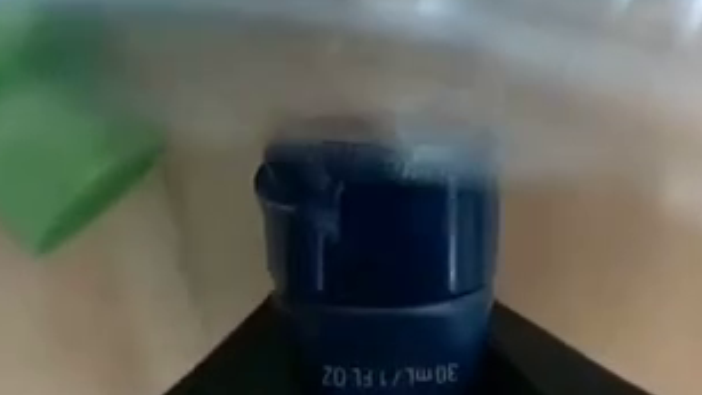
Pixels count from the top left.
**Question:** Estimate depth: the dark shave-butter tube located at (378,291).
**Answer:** 3.3in

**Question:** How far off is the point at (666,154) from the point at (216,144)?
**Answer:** 2.3in

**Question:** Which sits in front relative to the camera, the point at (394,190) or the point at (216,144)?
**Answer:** the point at (394,190)

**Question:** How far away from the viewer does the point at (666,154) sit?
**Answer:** 3.9in

